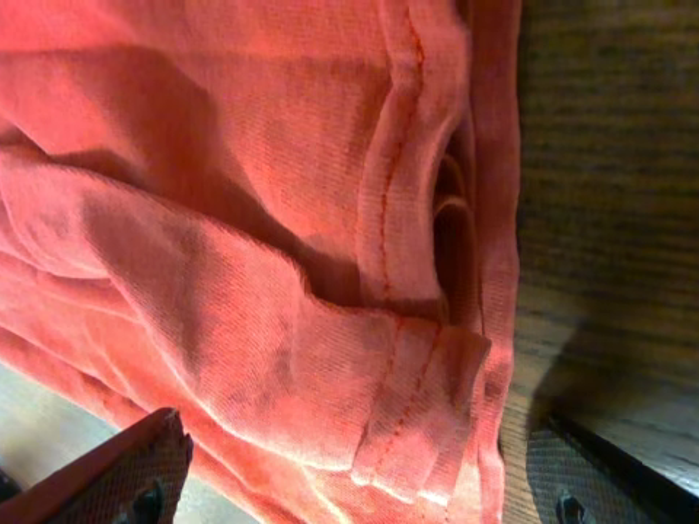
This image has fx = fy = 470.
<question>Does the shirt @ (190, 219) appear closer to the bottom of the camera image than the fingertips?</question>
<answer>No.</answer>
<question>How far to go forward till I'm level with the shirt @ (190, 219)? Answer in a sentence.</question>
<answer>The shirt @ (190, 219) lies ahead of the gripper tips, along the gripper axis, by 25 millimetres.</answer>
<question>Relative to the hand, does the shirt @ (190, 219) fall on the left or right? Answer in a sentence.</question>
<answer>For alignment with the shirt @ (190, 219), the direction of travel is left.</answer>
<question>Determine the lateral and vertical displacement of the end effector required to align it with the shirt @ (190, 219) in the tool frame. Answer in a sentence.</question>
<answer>The in-plane displacement from the gripper axis to the shirt @ (190, 219) amounts to 36 millimetres left and 37 millimetres up.</answer>
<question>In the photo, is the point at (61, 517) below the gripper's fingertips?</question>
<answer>Yes.</answer>
